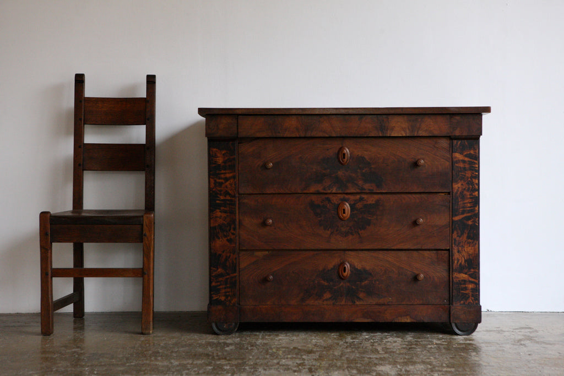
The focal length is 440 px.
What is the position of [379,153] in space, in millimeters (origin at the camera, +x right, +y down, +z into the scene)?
(438, -153, 1960)

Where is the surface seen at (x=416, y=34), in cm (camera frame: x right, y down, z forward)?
(74, -85, 242)

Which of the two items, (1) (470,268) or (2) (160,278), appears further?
(2) (160,278)

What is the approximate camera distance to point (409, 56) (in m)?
2.42

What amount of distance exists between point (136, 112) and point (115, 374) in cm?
130

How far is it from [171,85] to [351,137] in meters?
1.09

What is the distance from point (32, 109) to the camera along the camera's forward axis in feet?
7.97

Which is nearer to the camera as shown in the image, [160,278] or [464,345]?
[464,345]

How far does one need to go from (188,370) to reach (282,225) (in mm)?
709

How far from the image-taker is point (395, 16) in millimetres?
2422

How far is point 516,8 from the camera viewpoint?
240 cm

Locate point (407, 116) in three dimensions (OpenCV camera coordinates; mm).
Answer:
(555, -315, 1939)

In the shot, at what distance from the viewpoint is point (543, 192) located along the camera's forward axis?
2.41 m

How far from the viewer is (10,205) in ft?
7.95

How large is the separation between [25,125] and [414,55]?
219 centimetres

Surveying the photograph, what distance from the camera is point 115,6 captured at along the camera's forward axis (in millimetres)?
2426

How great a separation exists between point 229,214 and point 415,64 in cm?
134

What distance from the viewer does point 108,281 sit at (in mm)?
2418

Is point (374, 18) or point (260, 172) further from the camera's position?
point (374, 18)

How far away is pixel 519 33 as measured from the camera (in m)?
2.40

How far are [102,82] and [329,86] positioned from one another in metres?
1.26
